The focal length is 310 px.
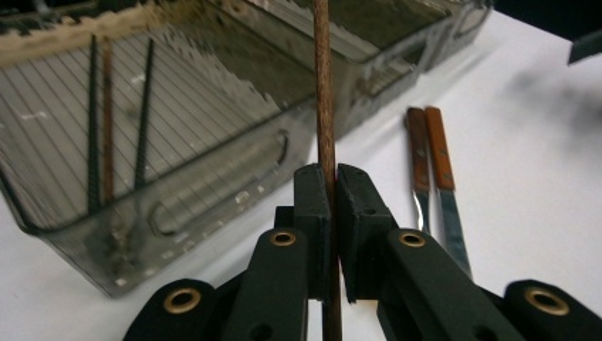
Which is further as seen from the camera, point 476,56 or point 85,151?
point 476,56

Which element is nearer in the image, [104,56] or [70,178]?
[70,178]

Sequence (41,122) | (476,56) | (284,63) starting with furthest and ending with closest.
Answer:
(476,56), (41,122), (284,63)

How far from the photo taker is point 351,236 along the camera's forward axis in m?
0.078

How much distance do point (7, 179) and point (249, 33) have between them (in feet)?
0.512

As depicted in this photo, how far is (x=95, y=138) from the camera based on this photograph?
226 mm

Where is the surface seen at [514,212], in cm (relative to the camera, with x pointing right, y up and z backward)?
(16.9, -3.3, -24.2)

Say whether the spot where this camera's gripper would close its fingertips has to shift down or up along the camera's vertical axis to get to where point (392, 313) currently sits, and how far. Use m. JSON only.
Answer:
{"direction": "down", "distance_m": 0.024}

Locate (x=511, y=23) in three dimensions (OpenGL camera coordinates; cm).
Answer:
(33.5, 23.4, -48.6)

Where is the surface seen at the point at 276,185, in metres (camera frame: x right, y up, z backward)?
(-0.017, -0.010, -0.214)

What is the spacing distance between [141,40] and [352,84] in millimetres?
234

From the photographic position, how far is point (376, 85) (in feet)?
0.875

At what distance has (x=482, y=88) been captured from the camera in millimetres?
352

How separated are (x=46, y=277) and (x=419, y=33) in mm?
299

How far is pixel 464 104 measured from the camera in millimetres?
327

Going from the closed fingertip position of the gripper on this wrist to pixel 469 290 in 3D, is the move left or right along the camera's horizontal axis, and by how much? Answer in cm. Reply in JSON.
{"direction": "right", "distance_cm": 2.0}

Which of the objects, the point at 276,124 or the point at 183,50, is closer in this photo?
the point at 276,124

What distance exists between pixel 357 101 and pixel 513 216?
0.498 ft

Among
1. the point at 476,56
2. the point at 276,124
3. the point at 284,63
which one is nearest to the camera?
the point at 276,124

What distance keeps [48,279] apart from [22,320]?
0.020 metres

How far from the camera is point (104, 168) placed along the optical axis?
21.2 cm

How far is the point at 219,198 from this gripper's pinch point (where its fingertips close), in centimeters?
7.8

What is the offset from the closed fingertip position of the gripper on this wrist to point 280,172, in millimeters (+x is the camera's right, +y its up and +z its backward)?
(-23, 6, -90)

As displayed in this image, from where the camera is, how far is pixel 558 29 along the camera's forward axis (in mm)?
527

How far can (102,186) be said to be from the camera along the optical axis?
0.203 metres

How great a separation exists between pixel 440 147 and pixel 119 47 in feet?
1.035

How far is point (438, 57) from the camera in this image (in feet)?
1.130
